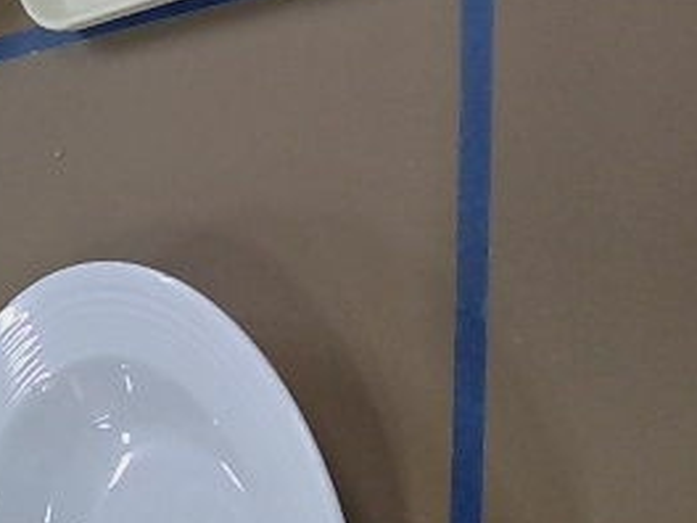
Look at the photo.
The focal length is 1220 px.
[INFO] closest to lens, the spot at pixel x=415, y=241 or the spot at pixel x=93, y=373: The spot at pixel x=415, y=241
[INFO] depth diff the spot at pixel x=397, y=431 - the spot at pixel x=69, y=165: -4.4 inches
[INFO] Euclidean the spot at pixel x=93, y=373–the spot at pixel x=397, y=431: 4.3 inches
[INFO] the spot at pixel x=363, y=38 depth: 13.9 inches
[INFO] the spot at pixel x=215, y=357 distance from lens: 13.3 inches
